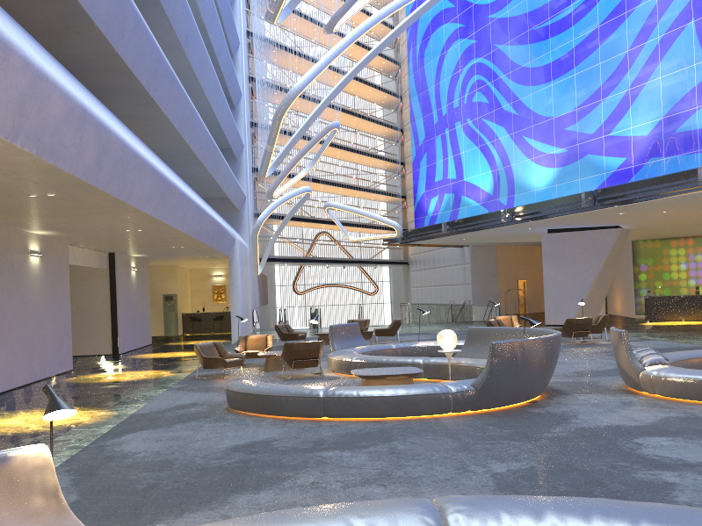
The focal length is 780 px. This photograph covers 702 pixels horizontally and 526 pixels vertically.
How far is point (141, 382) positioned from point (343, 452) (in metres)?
9.33

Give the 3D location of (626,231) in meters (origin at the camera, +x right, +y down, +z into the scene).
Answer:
(11.57, -1.31, 33.21)

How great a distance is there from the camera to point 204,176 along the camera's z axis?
103 feet

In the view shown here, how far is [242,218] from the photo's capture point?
127 ft

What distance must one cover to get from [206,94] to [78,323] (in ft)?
28.8

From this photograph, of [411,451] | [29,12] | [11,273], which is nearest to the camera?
[411,451]

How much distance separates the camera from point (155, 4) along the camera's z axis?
64.4 ft

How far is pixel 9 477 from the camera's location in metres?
3.94

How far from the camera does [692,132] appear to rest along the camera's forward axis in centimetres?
2373

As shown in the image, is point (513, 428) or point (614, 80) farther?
point (614, 80)

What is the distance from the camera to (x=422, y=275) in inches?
2238

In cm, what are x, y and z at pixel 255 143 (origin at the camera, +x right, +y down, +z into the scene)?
(-598, -744, 4863)

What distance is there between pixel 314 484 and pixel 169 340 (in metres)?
27.9

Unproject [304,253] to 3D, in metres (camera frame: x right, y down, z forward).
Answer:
(-2.89, -0.59, 48.19)

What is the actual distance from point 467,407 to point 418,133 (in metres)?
31.7

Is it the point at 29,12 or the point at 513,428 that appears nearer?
the point at 513,428

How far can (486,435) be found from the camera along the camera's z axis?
9114 millimetres

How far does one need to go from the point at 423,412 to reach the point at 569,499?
5.76m

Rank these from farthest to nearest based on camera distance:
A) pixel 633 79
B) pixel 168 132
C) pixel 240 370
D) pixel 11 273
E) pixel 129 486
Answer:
pixel 633 79 > pixel 168 132 > pixel 240 370 > pixel 11 273 > pixel 129 486

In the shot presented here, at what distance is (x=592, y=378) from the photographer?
14.2 m

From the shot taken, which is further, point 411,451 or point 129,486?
point 411,451

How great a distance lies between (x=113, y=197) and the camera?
12.5 meters

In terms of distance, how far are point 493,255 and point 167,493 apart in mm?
41006
